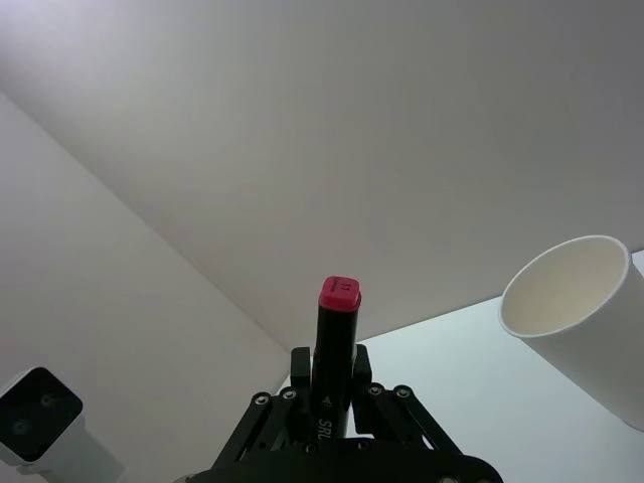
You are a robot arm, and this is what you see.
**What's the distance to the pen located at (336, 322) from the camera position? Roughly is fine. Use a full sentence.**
The pen located at (336, 322) appears at a camera distance of 14 cm.

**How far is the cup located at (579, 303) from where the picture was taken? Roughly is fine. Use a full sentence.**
As far as I can tell, the cup located at (579, 303) is 29 cm from the camera.

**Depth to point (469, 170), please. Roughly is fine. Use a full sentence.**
The camera sees point (469, 170) at a depth of 42 cm.

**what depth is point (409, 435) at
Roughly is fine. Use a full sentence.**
Relative to the camera, point (409, 435) sits at a depth of 12 cm.

